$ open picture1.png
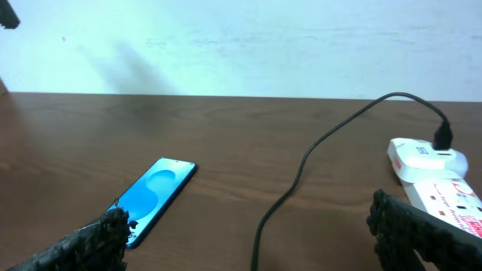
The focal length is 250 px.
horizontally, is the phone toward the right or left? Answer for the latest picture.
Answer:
left
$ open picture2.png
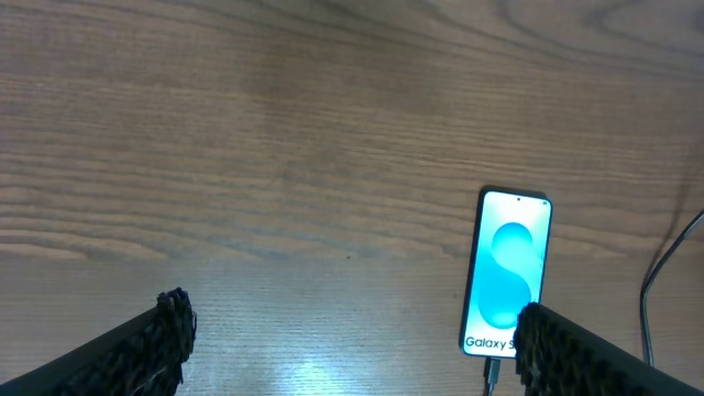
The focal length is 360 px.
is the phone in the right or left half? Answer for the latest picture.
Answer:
right
